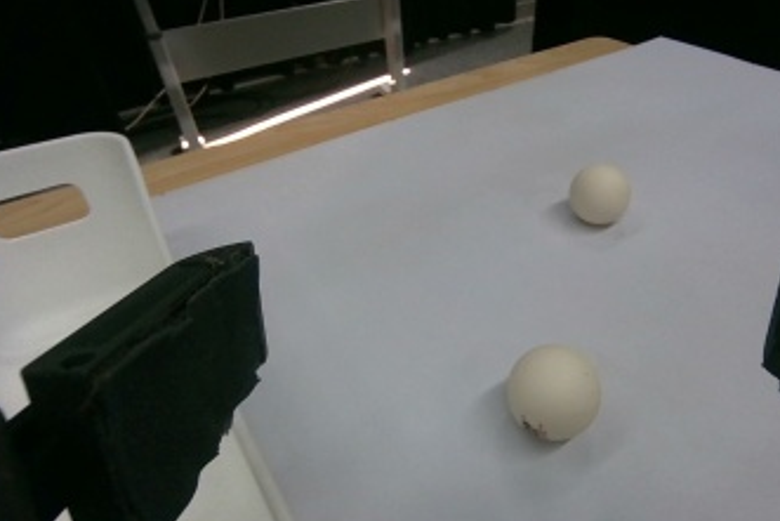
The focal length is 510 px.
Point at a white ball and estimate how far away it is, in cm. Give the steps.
Position in the image: (554, 390)
Edge pixels: (553, 345), (553, 439)
Size in the image = 439 − 345 = 94 px
Actual size ≈ 3.8 cm
Depth = focal length × actual size / size in the image = 510 × 3.8 / 94 = 20.6 cm
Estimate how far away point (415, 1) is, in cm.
238.1
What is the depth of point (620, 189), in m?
0.330
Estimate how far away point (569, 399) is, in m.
0.205
